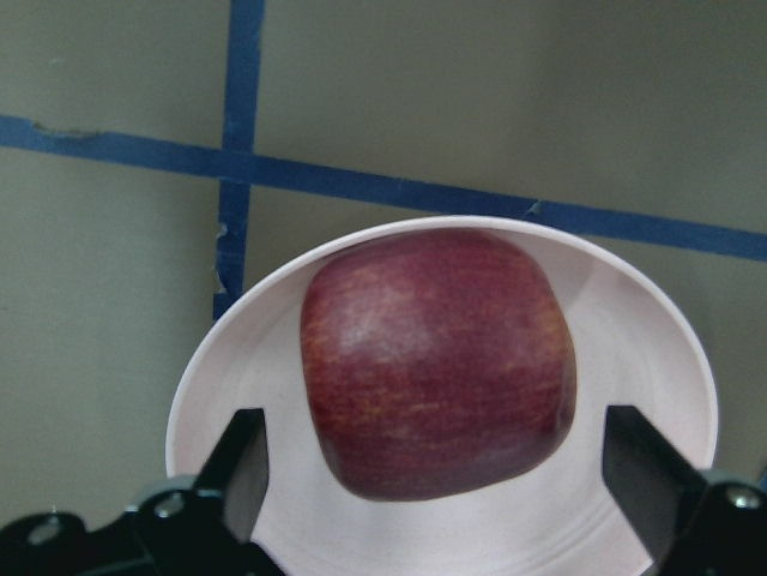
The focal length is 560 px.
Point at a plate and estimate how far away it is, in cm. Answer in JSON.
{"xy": [549, 521], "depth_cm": 24.1}
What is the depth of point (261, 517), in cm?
22.9
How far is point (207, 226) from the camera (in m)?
0.190
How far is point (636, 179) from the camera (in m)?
0.189
